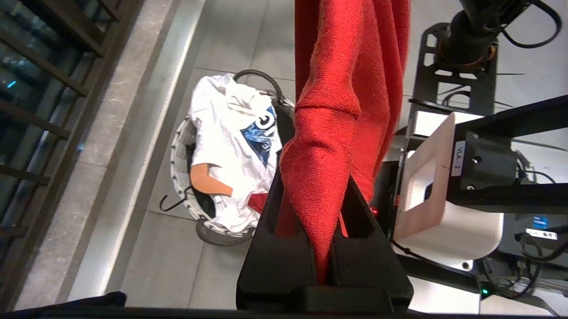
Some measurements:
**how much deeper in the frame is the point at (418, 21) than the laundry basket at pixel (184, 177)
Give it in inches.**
The point at (418, 21) sits 14.7 inches further back.

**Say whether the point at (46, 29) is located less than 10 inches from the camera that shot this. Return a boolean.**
false

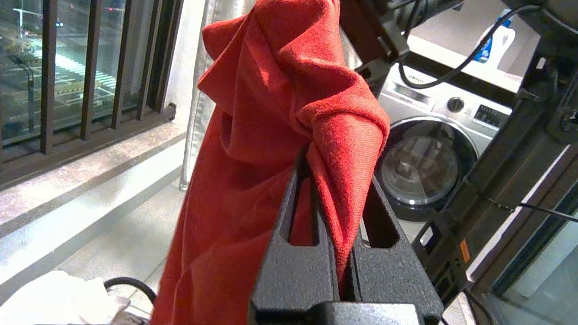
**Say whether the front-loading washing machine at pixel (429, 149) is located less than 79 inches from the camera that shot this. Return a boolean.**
true

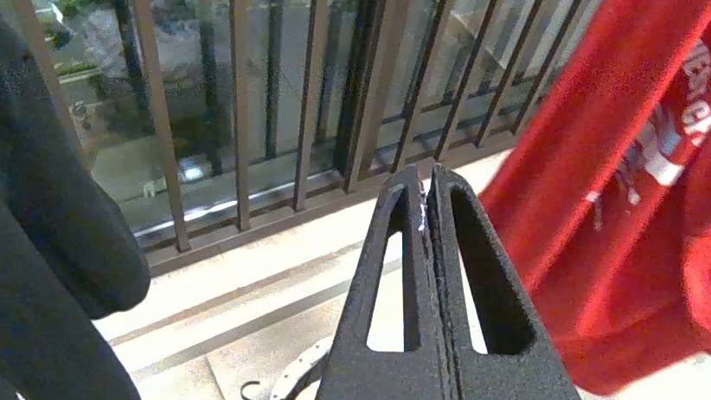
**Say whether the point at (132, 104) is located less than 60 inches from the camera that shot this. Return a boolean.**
true

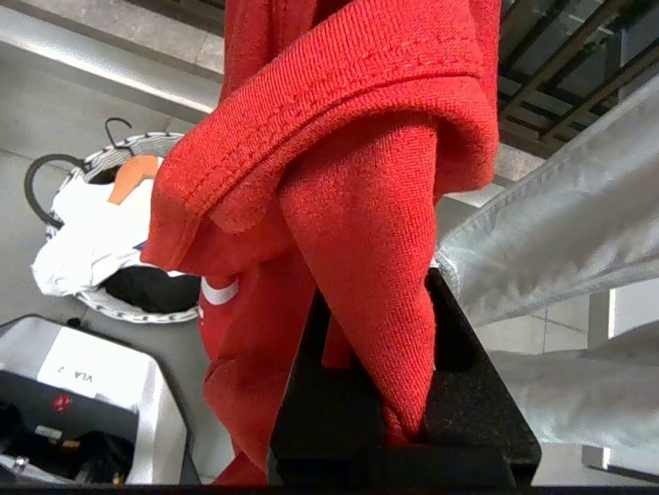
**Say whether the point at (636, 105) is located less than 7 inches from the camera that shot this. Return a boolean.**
false

